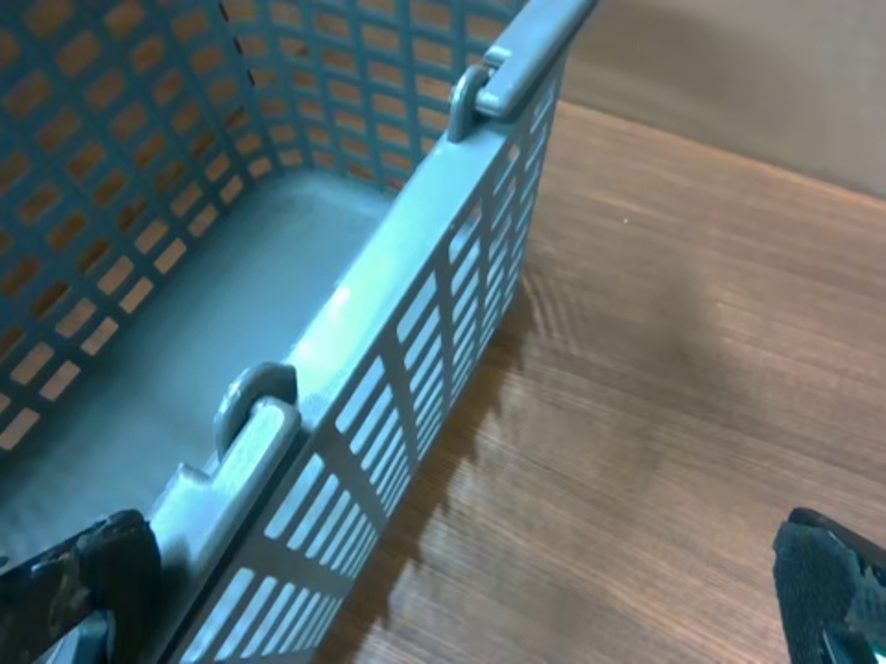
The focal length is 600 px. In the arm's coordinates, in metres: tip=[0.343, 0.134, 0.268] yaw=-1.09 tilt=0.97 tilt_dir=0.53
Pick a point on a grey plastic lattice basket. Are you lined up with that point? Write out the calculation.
Grey plastic lattice basket: at (179, 159)
Spot straight below the gripper: (498, 633)
Error right in the picture ≈ -0.213 m
Error up in the picture ≈ 0.283 m
Picture right, in the arm's axes = (cos(yaw), sin(yaw)) = (cos(-1.09), sin(-1.09)) = (0.462, -0.887)
Picture up, in the arm's axes = (-sin(yaw), cos(yaw)) = (0.887, 0.462)
Move = error right × picture right + error up × picture up = -0.213 × (0.462, -0.887) + 0.283 × (0.887, 0.462) = (0.153, 0.320) m
Goal = tip + move = (0.343, 0.134) + (0.153, 0.320) = (0.496, 0.454) m
Distance to move = √(0.153² + 0.320²) = 0.355 m
Lined up (within 0.02 m)? 0.355 ≥ 0.02, so no
